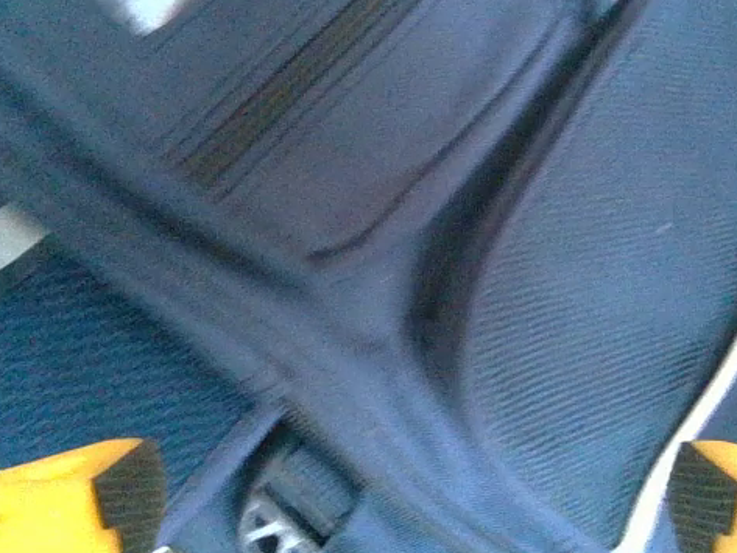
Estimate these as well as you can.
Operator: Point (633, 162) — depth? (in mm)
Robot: Point (633, 162) sits about 175 mm away.
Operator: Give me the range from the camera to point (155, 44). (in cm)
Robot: The depth is 12.6 cm.
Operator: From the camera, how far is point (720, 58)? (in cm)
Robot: Its depth is about 20.3 cm.
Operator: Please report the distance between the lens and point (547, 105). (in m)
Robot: The depth is 0.166 m.
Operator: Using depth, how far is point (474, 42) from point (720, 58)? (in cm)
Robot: About 11.0 cm.
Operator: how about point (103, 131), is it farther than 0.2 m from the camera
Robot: No.
